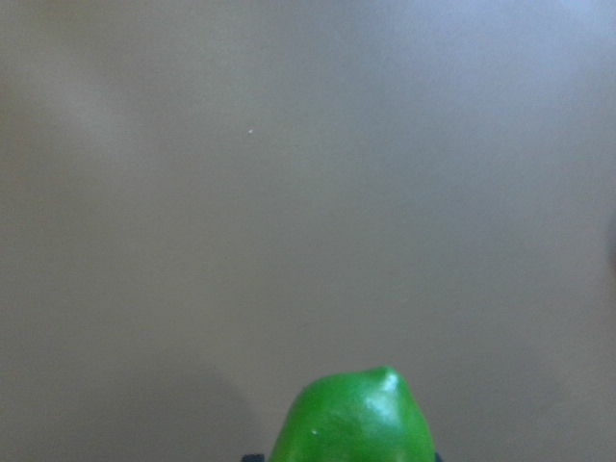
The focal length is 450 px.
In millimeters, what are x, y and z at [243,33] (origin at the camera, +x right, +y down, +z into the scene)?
(-40, -124, 276)

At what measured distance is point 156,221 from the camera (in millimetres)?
232

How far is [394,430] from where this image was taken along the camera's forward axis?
5.41 inches

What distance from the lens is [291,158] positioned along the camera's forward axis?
250 mm

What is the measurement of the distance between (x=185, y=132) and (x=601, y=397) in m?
0.257

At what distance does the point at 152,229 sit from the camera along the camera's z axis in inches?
9.07

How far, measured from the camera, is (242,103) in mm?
260

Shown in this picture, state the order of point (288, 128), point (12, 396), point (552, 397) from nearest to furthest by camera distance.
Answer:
1. point (12, 396)
2. point (552, 397)
3. point (288, 128)

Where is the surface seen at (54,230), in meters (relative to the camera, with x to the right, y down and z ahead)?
(-0.128, -0.002, 0.226)

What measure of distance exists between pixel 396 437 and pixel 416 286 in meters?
0.106

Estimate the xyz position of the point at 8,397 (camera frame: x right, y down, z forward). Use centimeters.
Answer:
(-13.4, 7.4, 19.9)

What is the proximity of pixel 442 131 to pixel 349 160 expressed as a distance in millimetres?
60

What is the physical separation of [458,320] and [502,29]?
198 millimetres

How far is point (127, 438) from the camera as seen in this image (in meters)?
0.198

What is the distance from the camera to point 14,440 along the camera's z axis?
19.4cm

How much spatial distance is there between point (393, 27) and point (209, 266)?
0.628 ft

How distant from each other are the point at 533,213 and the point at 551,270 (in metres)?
0.034

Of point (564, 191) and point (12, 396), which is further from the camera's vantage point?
point (564, 191)

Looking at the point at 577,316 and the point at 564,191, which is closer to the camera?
the point at 577,316

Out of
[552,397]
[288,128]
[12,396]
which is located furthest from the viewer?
[288,128]

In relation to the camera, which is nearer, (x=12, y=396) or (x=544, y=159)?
(x=12, y=396)

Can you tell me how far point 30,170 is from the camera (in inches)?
9.28

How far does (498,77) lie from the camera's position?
0.921 feet
